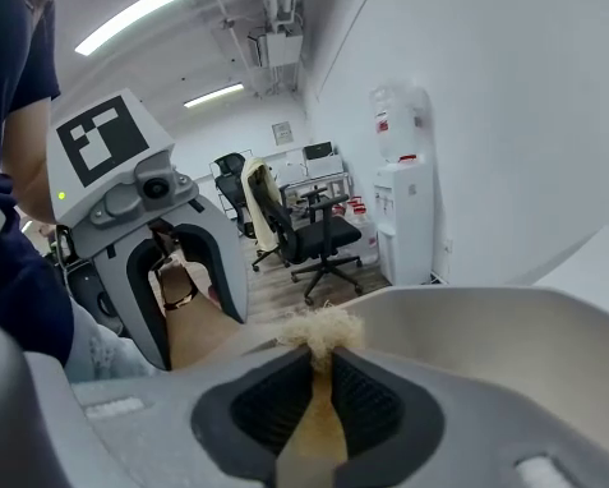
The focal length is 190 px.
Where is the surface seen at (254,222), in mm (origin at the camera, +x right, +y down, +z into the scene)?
(-326, -139, 1253)

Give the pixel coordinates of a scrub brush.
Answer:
[312,441]

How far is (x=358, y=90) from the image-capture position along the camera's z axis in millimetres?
1544

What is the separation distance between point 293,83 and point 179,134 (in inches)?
118.29

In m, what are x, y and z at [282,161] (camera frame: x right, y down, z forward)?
(-0.546, -2.023, 4.576)

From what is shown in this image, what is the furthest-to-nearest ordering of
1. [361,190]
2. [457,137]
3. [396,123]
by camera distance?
[361,190], [396,123], [457,137]

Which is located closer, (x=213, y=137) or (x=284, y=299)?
(x=284, y=299)

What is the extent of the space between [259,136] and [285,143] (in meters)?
0.64

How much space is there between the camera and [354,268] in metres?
1.74

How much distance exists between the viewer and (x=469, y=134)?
0.67 m

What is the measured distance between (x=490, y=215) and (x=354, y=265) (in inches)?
48.26

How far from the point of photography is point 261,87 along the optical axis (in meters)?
3.75

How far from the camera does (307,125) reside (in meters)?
4.33

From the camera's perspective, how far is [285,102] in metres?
4.09

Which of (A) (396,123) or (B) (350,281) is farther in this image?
(B) (350,281)

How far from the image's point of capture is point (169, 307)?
0.423 ft

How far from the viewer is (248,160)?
1.17m

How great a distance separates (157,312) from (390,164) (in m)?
1.31
